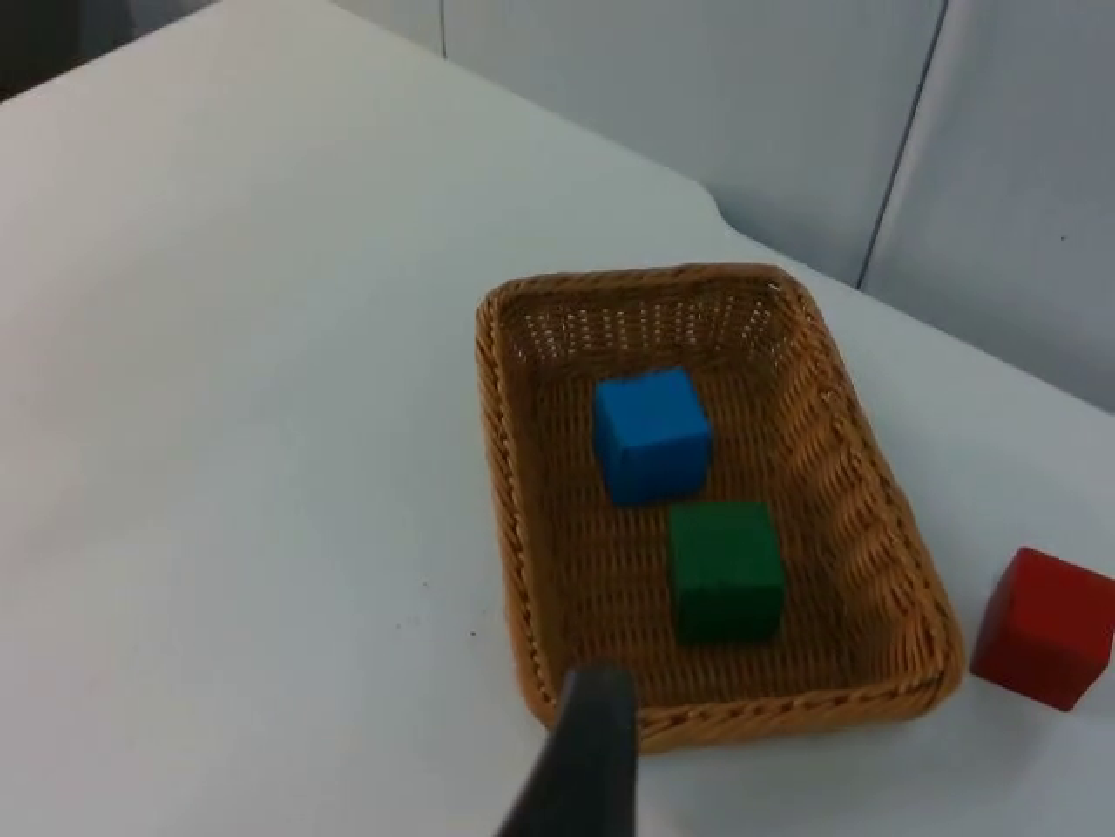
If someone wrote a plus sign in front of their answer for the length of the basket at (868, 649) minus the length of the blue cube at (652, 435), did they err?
no

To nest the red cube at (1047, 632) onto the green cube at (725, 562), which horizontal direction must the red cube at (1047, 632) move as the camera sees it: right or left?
left

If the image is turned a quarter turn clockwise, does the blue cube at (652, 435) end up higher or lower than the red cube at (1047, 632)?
higher

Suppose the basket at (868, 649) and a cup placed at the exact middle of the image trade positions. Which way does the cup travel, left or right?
right

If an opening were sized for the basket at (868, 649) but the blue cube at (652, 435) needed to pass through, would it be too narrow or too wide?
too wide

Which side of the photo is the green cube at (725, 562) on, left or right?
right

